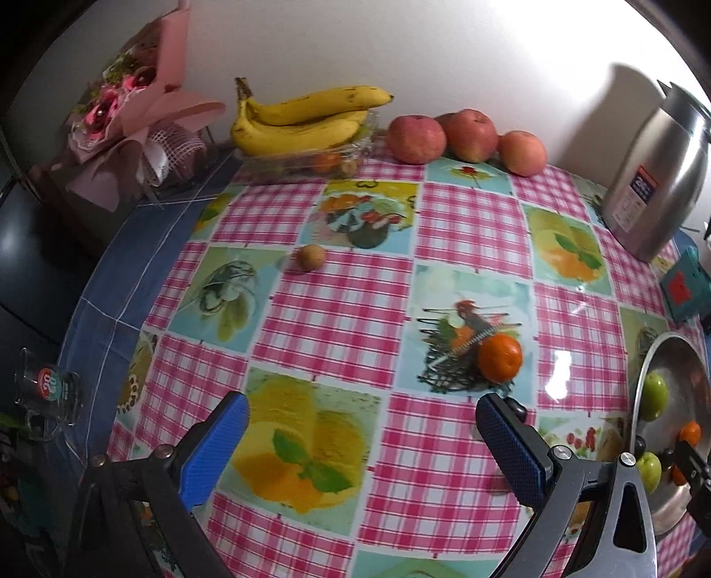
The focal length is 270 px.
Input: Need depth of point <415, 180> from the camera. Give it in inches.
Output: Point <415, 180> sits about 12.1 in away.
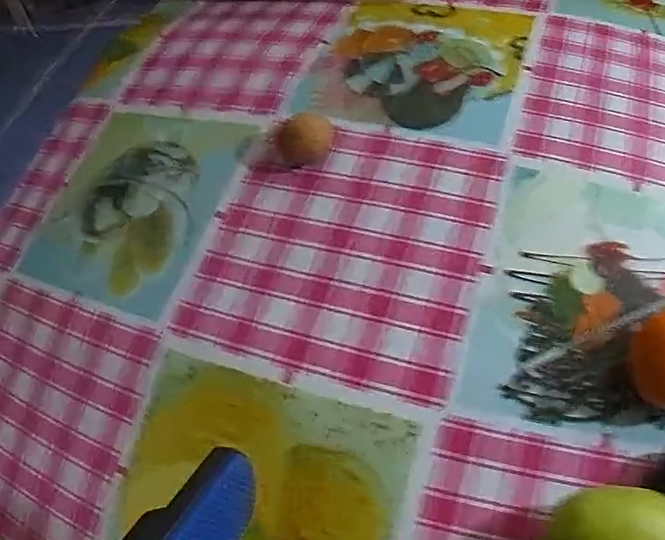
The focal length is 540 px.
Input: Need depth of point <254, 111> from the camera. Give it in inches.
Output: Point <254, 111> sits about 11.3 in away.
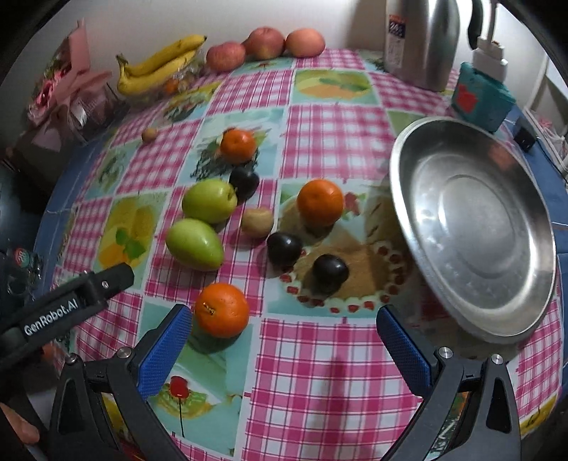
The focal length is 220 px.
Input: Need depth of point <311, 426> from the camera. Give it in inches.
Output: Point <311, 426> sits about 4.4 in away.
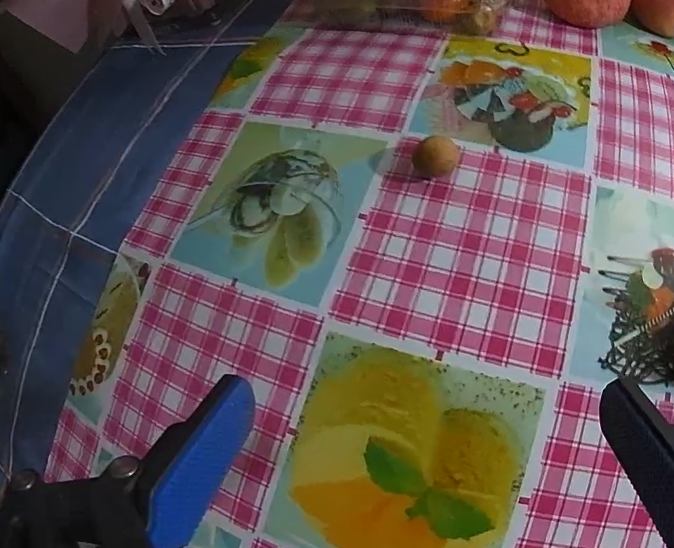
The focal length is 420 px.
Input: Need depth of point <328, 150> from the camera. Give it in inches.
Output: Point <328, 150> sits about 10.4 in away.
